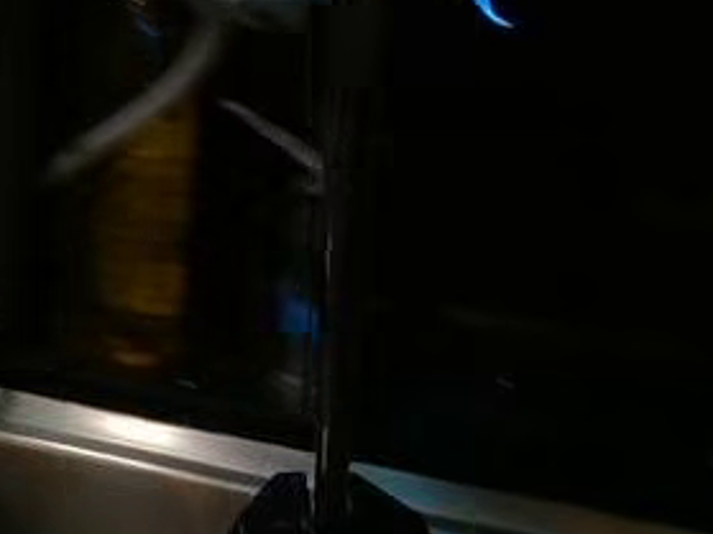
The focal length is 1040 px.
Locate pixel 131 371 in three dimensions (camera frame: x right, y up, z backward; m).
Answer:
(-0.128, -0.059, -0.567)

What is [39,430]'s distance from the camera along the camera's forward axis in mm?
528

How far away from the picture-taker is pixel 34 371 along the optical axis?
1.841ft

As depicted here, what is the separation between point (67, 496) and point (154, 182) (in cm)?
17.9

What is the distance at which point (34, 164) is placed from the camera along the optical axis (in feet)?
1.89

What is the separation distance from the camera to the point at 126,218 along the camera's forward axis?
22.80 inches

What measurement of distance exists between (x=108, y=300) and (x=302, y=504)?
52.1 centimetres

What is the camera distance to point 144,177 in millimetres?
567

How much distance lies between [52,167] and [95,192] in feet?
0.09

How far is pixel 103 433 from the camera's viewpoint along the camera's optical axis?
1.732 ft

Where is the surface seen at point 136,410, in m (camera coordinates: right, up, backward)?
(-0.119, -0.076, -0.538)

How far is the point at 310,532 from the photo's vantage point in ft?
0.29

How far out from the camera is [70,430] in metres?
0.53

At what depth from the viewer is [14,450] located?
52.0 cm

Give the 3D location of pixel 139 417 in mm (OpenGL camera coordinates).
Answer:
(-117, -80, -533)
